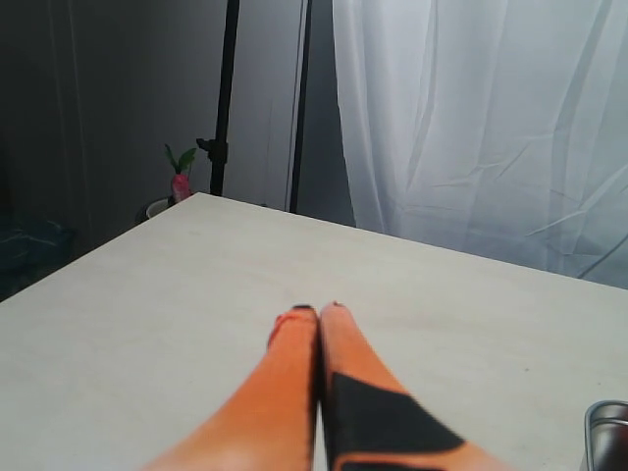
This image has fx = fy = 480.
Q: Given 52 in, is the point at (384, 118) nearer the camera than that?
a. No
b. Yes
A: b. Yes
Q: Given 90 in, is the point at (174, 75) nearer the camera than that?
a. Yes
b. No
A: a. Yes
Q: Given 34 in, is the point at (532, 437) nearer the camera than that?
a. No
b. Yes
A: b. Yes
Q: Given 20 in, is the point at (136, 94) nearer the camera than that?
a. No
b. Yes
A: a. No
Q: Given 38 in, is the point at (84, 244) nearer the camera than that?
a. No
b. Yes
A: a. No
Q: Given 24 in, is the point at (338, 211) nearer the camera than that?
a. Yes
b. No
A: b. No
